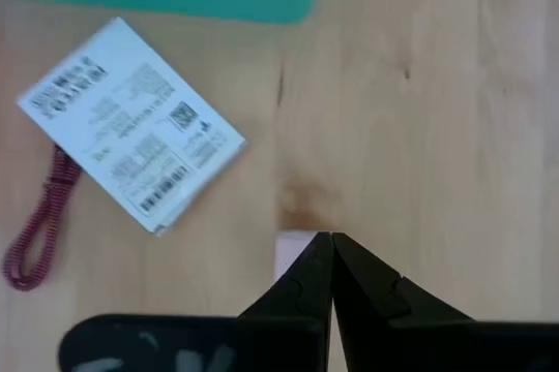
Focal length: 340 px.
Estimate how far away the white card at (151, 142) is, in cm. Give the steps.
Real span ≈ 11.7 cm
Edge pixels: (65, 59), (201, 190)
Span in pixels = sqrt((201 - 65)^2 + (190 - 59)^2) = 189 px
Distance = focal length * real span / span in pixels = 340 * 11.7 / 189 = 21.0 cm
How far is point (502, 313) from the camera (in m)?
0.222
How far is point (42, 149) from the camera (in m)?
0.227
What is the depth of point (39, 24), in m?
0.230
